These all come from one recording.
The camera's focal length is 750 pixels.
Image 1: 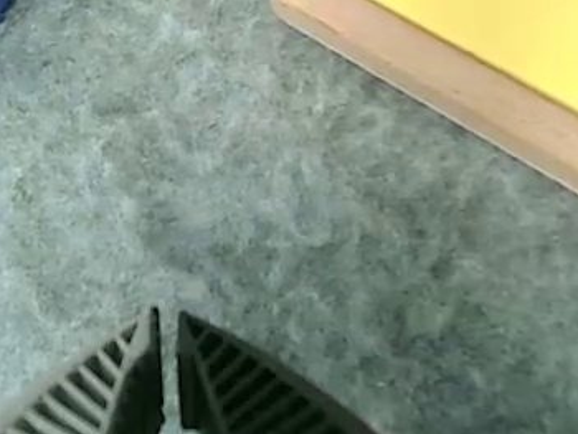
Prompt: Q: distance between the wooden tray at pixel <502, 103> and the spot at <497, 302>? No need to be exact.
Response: My estimate is 39 mm.

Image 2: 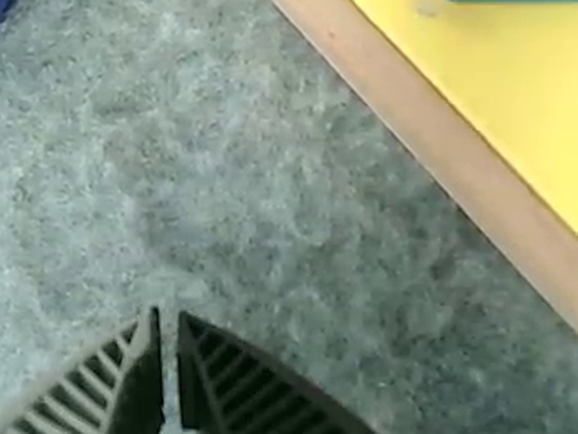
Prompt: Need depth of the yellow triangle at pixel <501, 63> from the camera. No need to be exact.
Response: Somewhere near 153 mm.

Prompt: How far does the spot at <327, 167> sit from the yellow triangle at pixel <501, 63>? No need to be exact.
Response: That's roughly 40 mm.

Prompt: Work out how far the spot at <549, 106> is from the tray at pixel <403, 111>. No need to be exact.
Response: Estimated: 27 mm.

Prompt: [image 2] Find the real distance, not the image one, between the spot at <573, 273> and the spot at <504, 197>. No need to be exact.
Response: Approximately 19 mm.

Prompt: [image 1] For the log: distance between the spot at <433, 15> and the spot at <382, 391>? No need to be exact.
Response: That's roughly 75 mm.

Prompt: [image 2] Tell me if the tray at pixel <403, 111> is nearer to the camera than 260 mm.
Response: yes

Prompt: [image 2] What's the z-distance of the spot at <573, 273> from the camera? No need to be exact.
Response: About 146 mm.

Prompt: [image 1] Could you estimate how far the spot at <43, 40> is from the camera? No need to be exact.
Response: 176 mm or so.

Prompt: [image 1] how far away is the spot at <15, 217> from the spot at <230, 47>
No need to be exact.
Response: Estimated: 64 mm.

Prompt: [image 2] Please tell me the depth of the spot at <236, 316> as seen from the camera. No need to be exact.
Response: Somewhere near 158 mm.

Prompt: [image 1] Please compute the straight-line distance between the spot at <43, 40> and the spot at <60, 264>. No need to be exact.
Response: Roughly 55 mm in a straight line.

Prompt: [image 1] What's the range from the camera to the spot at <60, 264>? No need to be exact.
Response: That's 167 mm.

